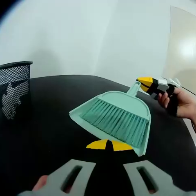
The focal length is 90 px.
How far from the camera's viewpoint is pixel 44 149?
0.254 feet

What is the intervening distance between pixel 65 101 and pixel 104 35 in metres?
0.695

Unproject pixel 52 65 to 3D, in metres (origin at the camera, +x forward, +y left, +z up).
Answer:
(0.429, 0.269, 0.190)

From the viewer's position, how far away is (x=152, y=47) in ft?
1.385

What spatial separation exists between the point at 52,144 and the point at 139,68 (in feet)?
1.977

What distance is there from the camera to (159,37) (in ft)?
1.189

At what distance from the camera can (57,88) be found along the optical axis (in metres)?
0.280

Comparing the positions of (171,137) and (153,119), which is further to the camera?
(153,119)

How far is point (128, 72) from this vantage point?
566 mm

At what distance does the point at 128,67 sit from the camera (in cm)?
56.1

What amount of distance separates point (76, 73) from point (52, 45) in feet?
0.944

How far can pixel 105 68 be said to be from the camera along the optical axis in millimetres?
674

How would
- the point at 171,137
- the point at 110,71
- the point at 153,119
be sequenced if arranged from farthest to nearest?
1. the point at 110,71
2. the point at 153,119
3. the point at 171,137

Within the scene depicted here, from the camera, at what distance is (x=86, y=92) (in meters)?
0.297

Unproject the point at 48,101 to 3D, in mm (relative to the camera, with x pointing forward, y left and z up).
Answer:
(187, 123, -7)

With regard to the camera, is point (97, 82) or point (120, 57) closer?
point (97, 82)

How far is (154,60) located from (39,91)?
62.6cm
